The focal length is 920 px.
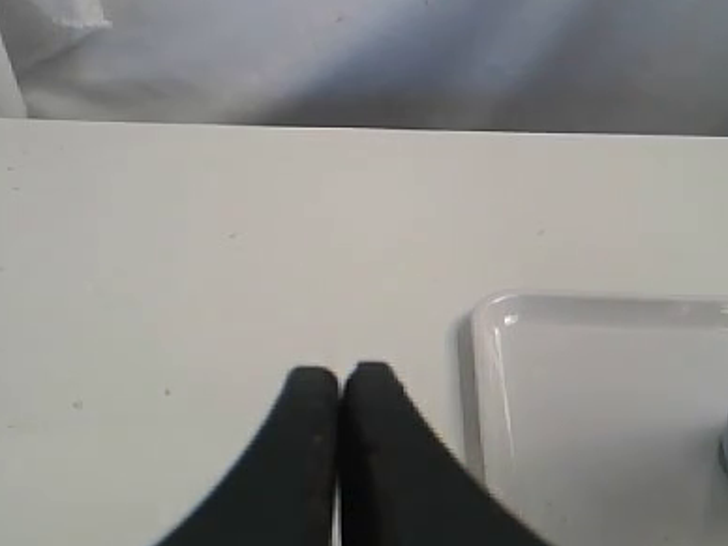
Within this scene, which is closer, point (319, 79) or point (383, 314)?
point (383, 314)

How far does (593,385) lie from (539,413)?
35 millimetres

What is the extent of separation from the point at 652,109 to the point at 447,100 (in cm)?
18.9

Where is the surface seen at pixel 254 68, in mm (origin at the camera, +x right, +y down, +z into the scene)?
(-100, -186, 828)

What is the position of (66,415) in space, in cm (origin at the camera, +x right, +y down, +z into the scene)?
(-13.9, 6.6, 43.4)

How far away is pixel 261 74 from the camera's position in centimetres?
83.1

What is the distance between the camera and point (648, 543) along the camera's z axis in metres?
0.38

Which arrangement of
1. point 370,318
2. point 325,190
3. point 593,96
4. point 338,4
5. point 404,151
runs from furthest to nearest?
point 593,96 → point 338,4 → point 404,151 → point 325,190 → point 370,318

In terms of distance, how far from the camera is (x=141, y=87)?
851 millimetres

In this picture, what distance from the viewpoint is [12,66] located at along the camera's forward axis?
0.83m

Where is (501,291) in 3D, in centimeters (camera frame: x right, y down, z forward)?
(7.5, 1.0, 50.6)

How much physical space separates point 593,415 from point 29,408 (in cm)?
26.5

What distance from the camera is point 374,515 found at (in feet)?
0.28

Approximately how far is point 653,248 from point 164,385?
0.984 ft

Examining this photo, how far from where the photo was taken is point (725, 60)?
825 millimetres

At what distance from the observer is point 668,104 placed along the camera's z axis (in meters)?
0.85

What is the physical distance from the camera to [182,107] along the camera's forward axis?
2.812 ft

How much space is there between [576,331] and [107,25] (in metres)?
0.52

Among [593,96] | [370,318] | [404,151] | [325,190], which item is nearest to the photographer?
[370,318]

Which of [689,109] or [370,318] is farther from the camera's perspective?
[689,109]

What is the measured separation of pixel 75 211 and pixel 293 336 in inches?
7.54

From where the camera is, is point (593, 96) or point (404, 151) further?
point (593, 96)

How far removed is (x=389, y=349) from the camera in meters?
0.48
